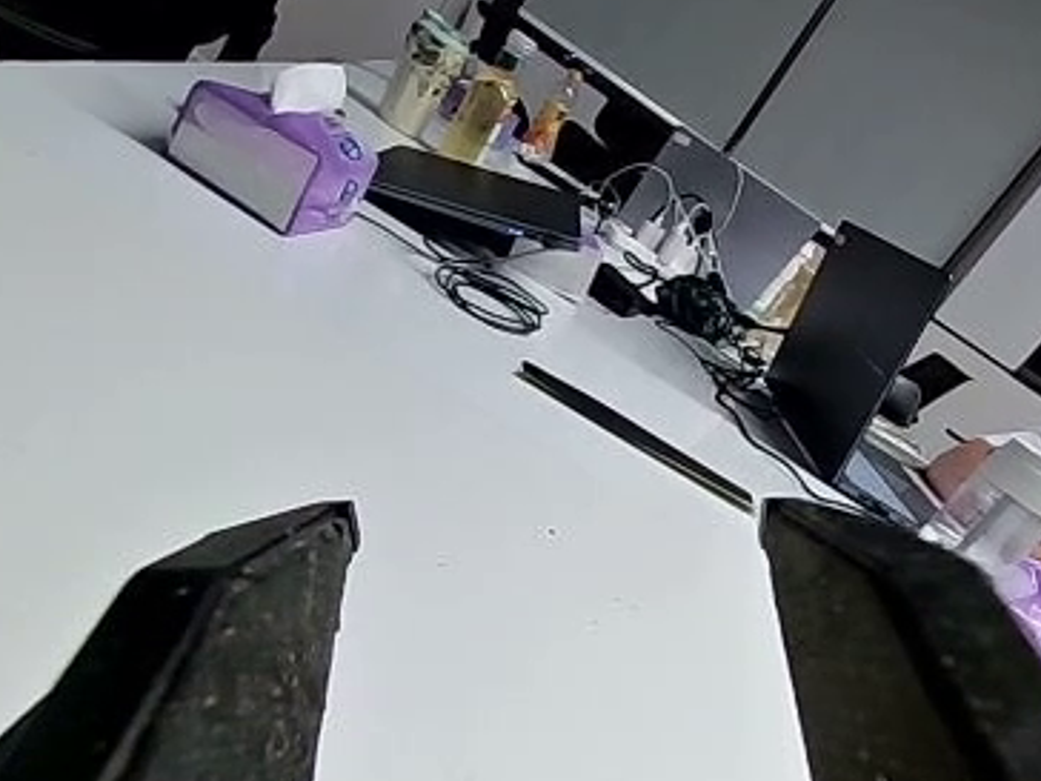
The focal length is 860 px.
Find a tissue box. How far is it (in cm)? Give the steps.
Position in the image: (293, 167)
Opposite edges: (237, 203), (298, 113)
Size in pixels = √((298 − 237)² + (203 − 113)²) = 109 px
Real size ≈ 6.8 cm
Depth = focal length × real size / size in pixels = 860 × 6.8 / 109 = 53.7 cm
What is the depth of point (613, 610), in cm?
40.3
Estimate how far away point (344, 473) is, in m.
0.366
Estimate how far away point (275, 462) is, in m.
0.342
